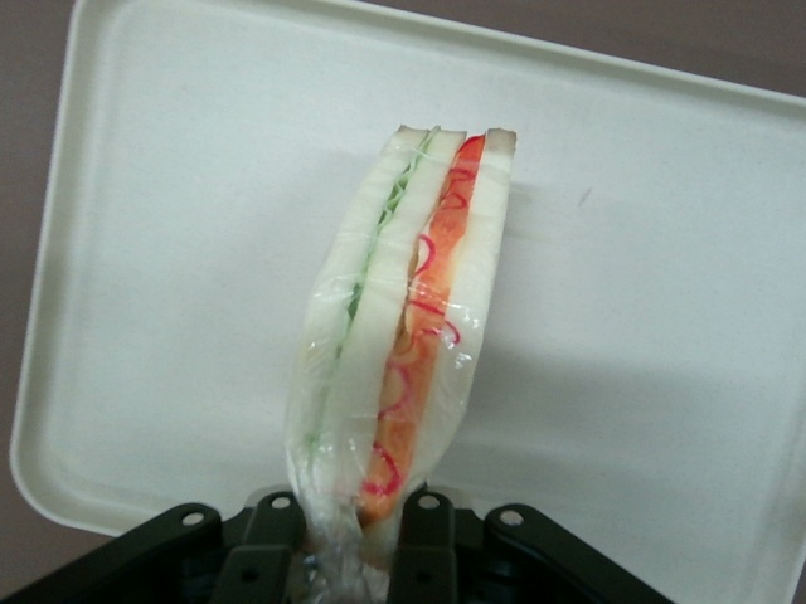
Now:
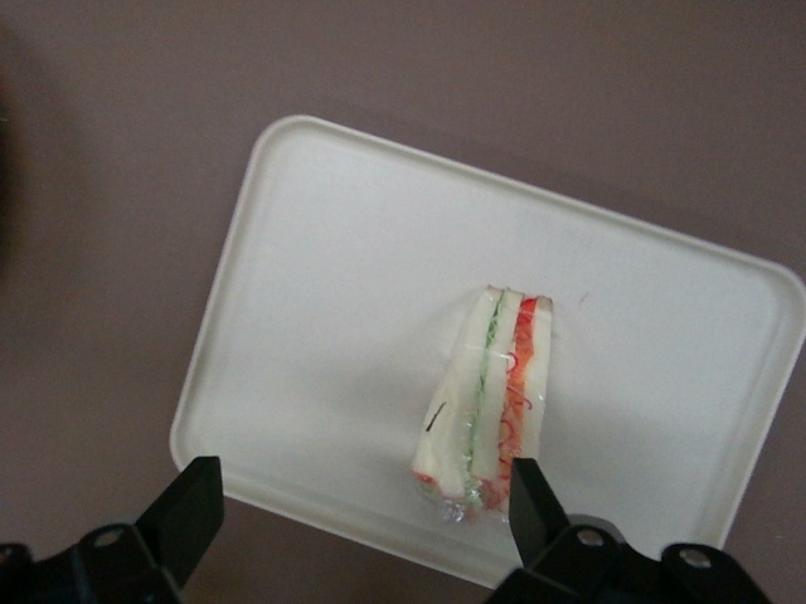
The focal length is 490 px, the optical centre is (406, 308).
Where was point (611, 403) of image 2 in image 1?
[637, 343]
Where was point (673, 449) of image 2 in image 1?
[729, 400]
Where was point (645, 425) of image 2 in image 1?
[687, 371]
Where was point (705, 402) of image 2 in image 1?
[771, 327]
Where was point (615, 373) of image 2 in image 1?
[639, 299]
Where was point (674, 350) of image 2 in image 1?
[721, 258]
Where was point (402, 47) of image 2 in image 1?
out of view
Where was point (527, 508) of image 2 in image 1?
on the gripper
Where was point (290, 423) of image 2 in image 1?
[185, 420]
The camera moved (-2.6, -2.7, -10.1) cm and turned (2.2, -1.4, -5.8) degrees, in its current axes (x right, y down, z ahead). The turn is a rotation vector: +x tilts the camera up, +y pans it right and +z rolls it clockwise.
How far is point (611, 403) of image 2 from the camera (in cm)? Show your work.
Match in image 1: (637, 343)
Lens distortion: small
With the camera's turn undone = (637, 343) rotated by (-2.2, 1.4, 5.8) degrees = (647, 387)
Disparity in x = 647 − 611 = 36 px
Pixels from centre = 647 − 406 = 241 px
Depth = (focal length × move right − pixels from centre × move ahead) ÷ disparity = (490 × (-2.6) − 241 × (-10.1)) ÷ 36 = (-1274 − (-2434.1)) ÷ 36 = 1160.1 ÷ 36 = 32.2 cm
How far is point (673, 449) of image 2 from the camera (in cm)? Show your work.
Match in image 1: (729, 400)
Lens distortion: small
With the camera's turn undone = (729, 400) rotated by (-2.2, 1.4, 5.8) degrees = (737, 455)
Disparity in x = 737 − 673 = 64 px
Pixels from centre = 737 − 406 = 331 px
Depth = (focal length × move right − pixels from centre × move ahead) ÷ disparity = (490 × (-2.6) − 331 × (-10.1)) ÷ 64 = (-1274 − (-3343.1)) ÷ 64 = 2069.1 ÷ 64 = 32.3 cm
